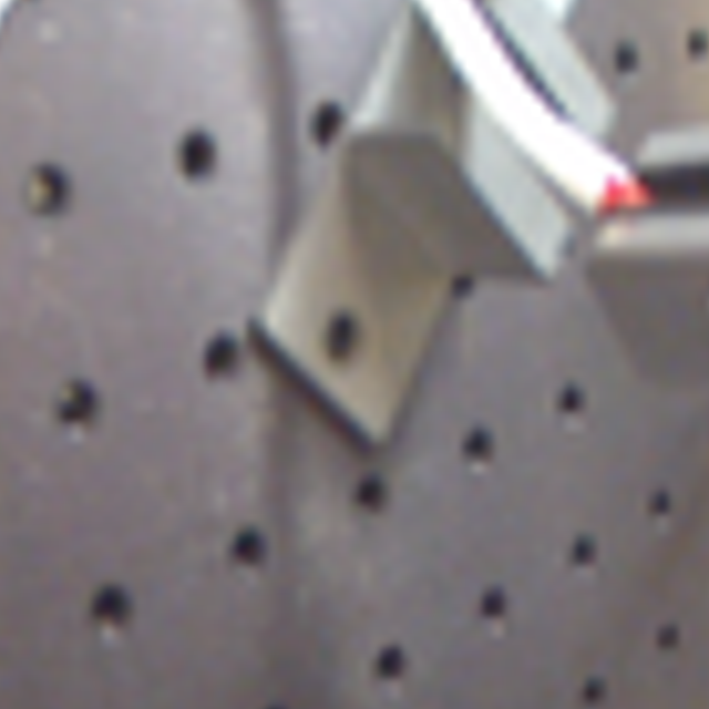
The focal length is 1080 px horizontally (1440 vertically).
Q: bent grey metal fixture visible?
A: yep
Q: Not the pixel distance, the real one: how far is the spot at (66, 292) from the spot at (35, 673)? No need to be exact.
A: 4 centimetres
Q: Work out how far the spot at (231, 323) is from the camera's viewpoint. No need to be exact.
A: 18 centimetres
